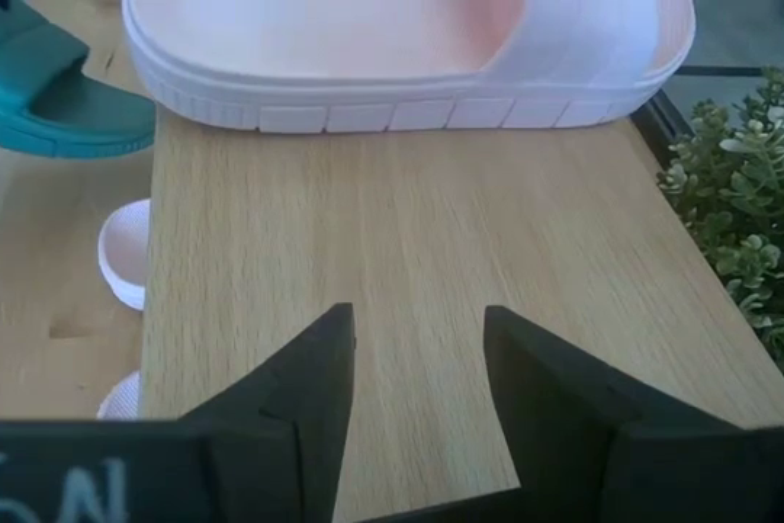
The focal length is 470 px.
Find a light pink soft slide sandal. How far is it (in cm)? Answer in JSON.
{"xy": [273, 66], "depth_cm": 16.5}
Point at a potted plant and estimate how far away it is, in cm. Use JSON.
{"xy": [749, 179], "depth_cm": 17.7}
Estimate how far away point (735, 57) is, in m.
2.274
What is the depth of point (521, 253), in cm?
16.8
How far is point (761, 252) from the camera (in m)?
0.173
